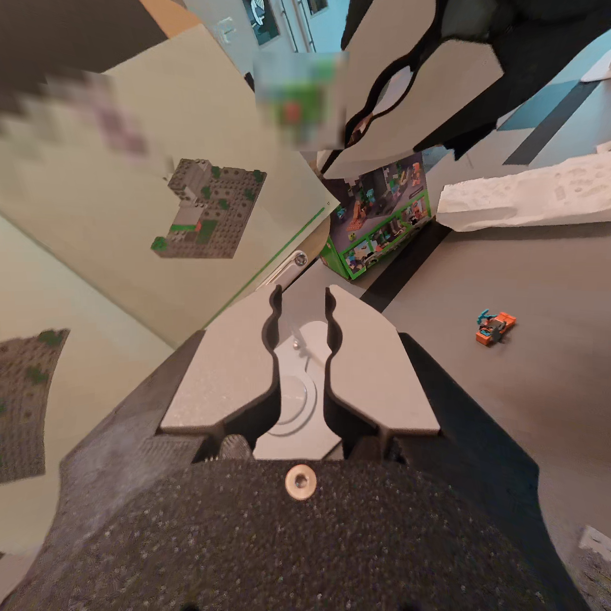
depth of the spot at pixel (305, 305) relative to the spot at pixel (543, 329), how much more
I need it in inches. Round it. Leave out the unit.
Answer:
7
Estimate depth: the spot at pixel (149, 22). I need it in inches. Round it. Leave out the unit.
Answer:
7
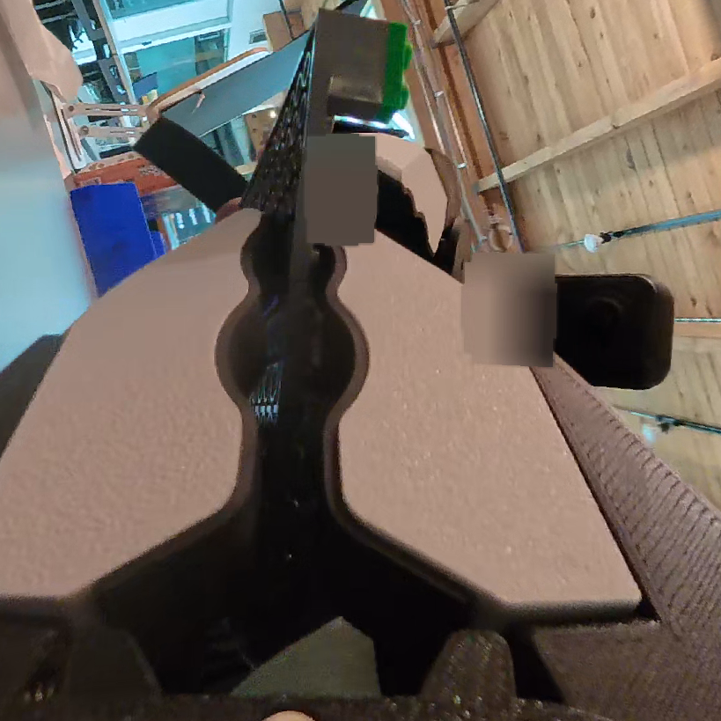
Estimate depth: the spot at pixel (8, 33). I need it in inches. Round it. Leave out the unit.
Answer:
23
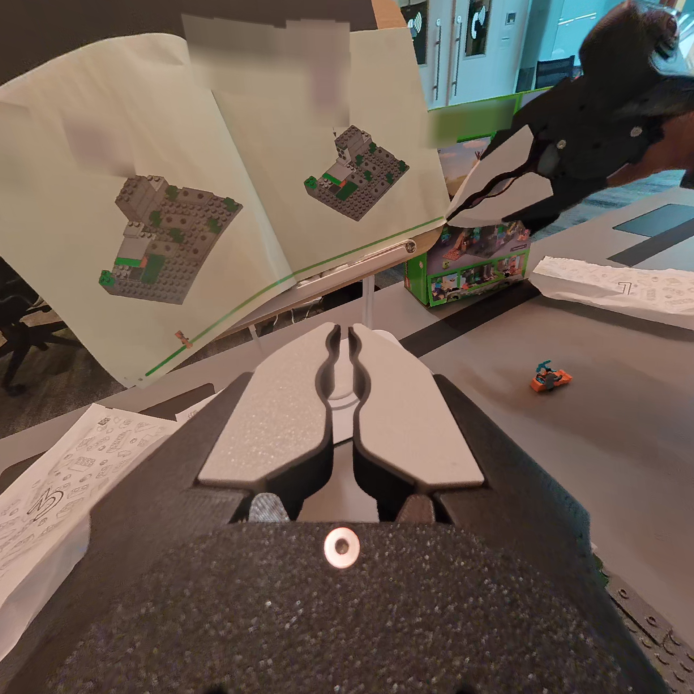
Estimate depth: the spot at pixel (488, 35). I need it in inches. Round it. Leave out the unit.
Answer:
169
